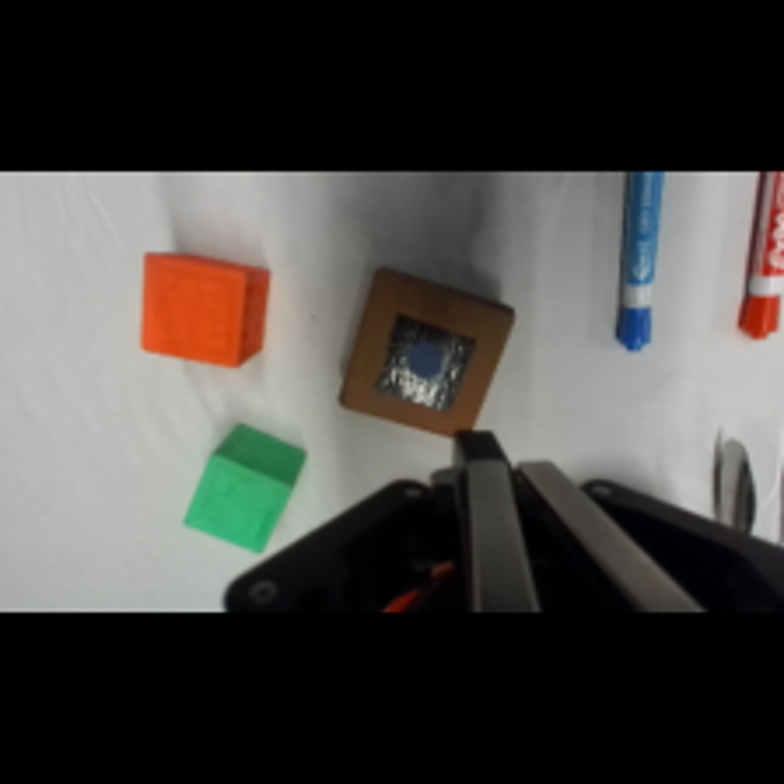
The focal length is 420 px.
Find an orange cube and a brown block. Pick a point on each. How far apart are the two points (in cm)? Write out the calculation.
Orange cube: at (211, 313), depth ≈ 24.3 cm
Brown block: at (393, 295), depth ≈ 25.4 cm
Gap across the image ≈ 10.5 cm
Depth gap = 25.4 - 24.3 = 1.1 cm
Distance = √(gap across the image² + depth gap²) = √(10.5² + 1.1²) = 10.6 cm
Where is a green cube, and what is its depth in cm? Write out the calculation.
Location: (243, 491)
Edges: (224, 541), (266, 437)
Span in pixels = √((266 - 224)² + (541 - 437)²) = 112 px
Physical span ≈ 7.4 cm
Distance from the camera = focal length · physical span / span in pixels = 420 · 7.4 / 112 = 27.8 cm
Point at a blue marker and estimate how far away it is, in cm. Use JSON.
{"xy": [645, 190], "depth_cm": 26.0}
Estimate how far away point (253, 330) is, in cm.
27.0
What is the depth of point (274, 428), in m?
0.318
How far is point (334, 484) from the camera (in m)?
0.331
